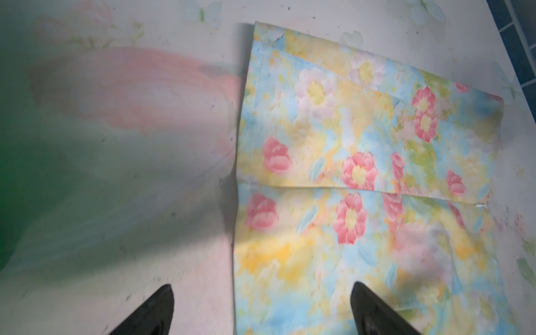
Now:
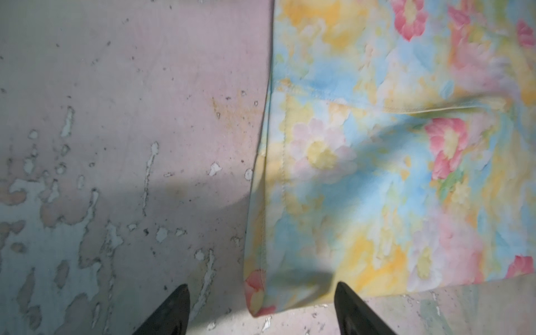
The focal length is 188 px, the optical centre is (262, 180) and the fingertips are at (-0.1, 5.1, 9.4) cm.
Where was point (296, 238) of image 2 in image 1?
out of view
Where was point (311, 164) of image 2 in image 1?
out of view
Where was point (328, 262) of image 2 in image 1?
out of view
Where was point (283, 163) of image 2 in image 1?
out of view
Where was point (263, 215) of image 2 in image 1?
out of view
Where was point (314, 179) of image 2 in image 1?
out of view
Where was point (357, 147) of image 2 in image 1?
out of view
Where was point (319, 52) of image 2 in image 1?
[275, 289]
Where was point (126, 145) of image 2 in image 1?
out of view
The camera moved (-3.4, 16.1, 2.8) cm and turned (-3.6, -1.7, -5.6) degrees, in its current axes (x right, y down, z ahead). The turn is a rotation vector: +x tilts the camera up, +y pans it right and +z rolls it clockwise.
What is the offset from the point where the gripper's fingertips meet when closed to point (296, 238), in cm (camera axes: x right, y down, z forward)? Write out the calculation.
In image 1: out of view, so can't triangulate
Estimated depth ≈ 11.5 cm
Right of the camera ≈ 2.1 cm
Down from the camera ≈ 3.3 cm
Offset = (right, down, depth) - fingertips = (2.1, 3.3, 11.5) - (-0.1, 5.1, 9.4) = (2.2, -1.8, 2.1) cm
Between the fingers? no
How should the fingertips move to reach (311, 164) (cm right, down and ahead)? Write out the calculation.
In image 1: out of view, so can't triangulate
Estimated depth ≈ 12.9 cm
Right of the camera = (x - centre x) · depth / focal length = (311 - 262) · 12.9 / 188 = 3.4 cm
Down from the camera = (y - centre y) · depth / focal length = (164 - 180) · 12.9 / 188 = -1.1 cm
Offset = (right, down, depth) - fingertips = (3.4, -1.1, 12.9) - (-0.1, 5.1, 9.4) = (3.5, -6.2, 3.5) cm
Between the fingers? no
